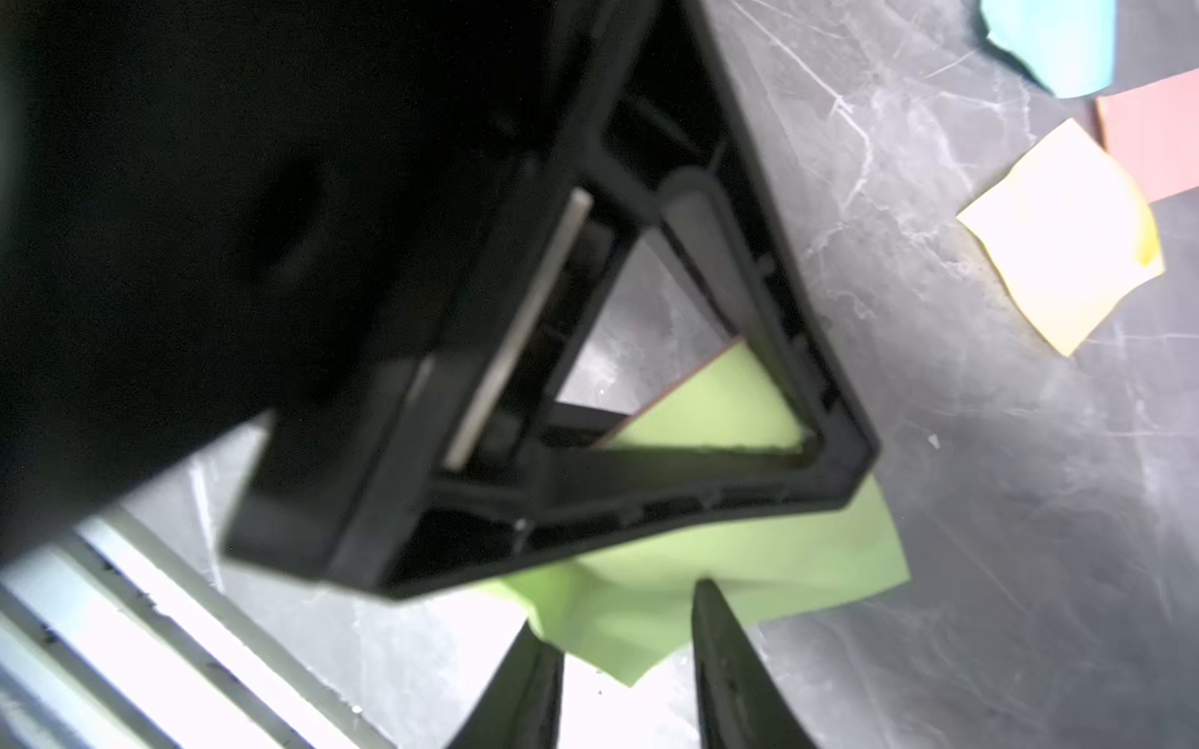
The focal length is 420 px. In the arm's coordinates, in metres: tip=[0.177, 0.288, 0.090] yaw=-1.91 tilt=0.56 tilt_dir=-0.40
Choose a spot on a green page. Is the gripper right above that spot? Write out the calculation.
Green page: pixel (730, 404)
Spot straight below the gripper: (610, 514)
Error right in the picture ≈ 0.017 m
Error up in the picture ≈ 0.042 m
Picture right, in the arm's axes = (cos(yaw), sin(yaw)) = (cos(-1.91), sin(-1.91)) = (-0.333, -0.943)
Picture up, in the arm's axes = (-sin(yaw), cos(yaw)) = (0.943, -0.333)
Move = error right × picture right + error up × picture up = 0.017 × (-0.333, -0.943) + 0.042 × (0.943, -0.333) = (0.034, -0.030) m
Goal = tip + move = (0.177, 0.288) + (0.034, -0.030) = (0.211, 0.258) m
Length of the move = √(0.034² + (-0.030)²) = 0.045 m
Lined up (within 0.02 m)? 0.045 ≥ 0.02, so no
